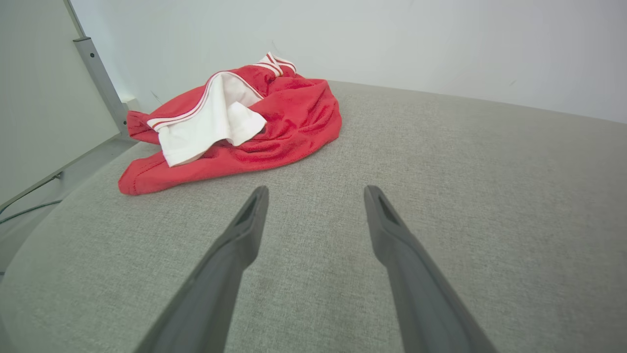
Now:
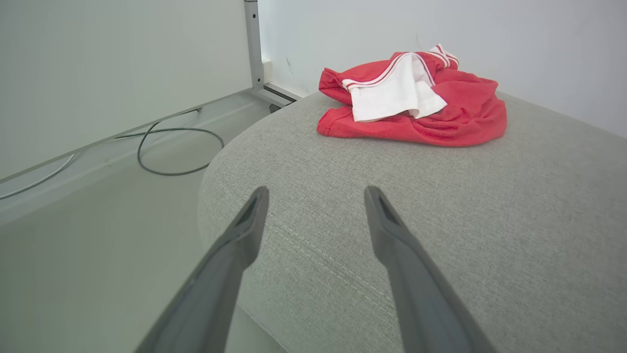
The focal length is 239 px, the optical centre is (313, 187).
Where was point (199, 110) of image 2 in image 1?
[59, 176]
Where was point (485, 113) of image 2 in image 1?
[314, 118]
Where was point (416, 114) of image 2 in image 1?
[233, 142]
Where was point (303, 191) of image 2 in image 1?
[101, 282]
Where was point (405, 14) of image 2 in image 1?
[252, 24]
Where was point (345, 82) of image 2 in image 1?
[150, 123]
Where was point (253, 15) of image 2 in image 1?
[91, 55]
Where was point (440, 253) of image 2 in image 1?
[263, 309]
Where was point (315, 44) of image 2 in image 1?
[176, 70]
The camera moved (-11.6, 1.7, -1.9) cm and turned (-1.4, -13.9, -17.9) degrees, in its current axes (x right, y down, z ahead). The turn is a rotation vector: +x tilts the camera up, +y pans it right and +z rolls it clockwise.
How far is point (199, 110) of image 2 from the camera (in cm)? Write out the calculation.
In image 1: (59, 176)
Lens distortion: too large to triangulate
Depth by eye ≈ 86.8 cm
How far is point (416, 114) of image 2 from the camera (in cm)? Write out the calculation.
In image 1: (233, 142)
Lens distortion: small
With the camera's turn undone = (233, 142) rotated by (1.4, 13.9, 17.9) degrees = (310, 125)
Disparity in x = 310 - 416 = -106 px
Pixels from centre = 310 - 313 = -3 px
Depth = (focal length * move right - pixels from centre * move ahead) / disparity = (239 * (-11.6) - (-3) * (-1.9)) / (-106) = (-2772.4 - 5.7) / (-106) = -2778.1 / (-106) = 26.2 cm
